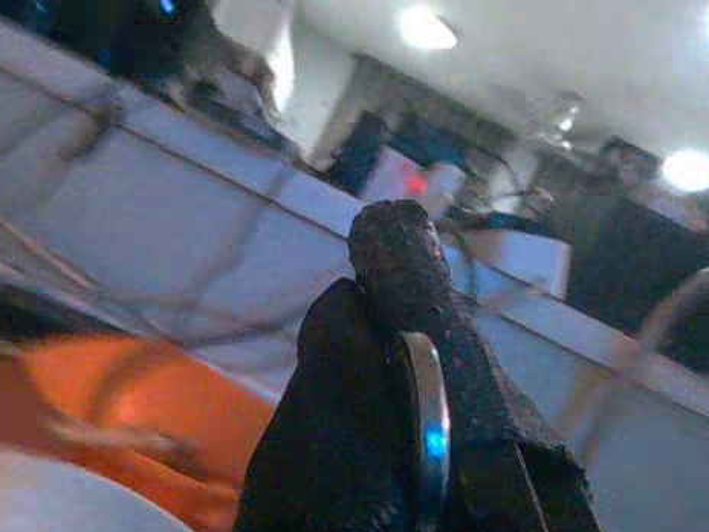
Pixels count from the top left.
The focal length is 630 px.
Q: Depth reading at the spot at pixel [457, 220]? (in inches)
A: 23.2 inches
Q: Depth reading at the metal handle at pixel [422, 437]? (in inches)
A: 2.4 inches
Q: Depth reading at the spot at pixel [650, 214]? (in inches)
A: 27.1 inches
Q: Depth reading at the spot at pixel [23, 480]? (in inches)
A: 9.1 inches
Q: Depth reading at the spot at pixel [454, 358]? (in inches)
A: 2.8 inches
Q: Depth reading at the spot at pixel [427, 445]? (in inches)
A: 2.4 inches
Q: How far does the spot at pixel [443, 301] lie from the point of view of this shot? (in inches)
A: 3.2 inches
